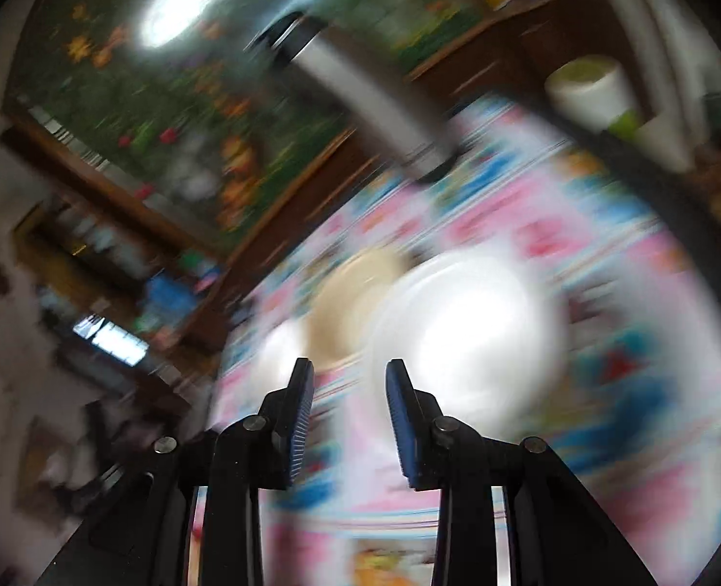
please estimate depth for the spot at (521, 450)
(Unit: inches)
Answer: 2.6 in.
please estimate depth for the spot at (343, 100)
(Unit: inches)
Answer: 12.1 in.
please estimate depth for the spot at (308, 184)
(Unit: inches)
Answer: 48.3 in.
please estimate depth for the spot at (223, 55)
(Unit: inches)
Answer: 32.6 in.
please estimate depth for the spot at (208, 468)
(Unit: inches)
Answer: 2.5 in.
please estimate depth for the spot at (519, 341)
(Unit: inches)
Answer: 7.2 in.
